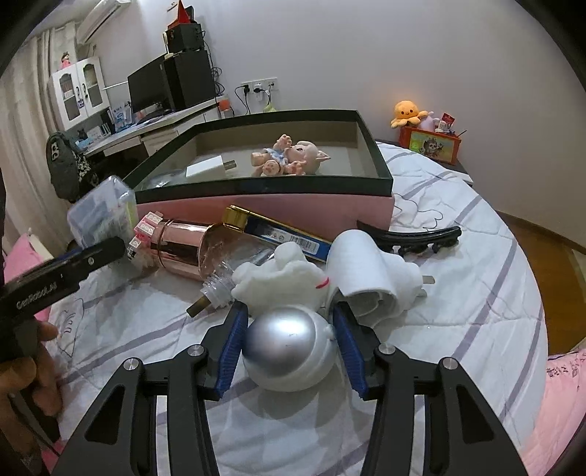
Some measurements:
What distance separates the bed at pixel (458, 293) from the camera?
The camera is 12.6 cm from the bed at pixel (458, 293).
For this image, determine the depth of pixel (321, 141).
32.3 cm or so.
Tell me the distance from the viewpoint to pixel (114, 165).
It's roughly 132.7 cm from the lens.
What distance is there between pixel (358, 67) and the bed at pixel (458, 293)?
About 130.9 cm, straight-line.
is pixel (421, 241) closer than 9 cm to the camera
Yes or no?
No.
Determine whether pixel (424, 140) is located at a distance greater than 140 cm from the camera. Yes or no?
No.
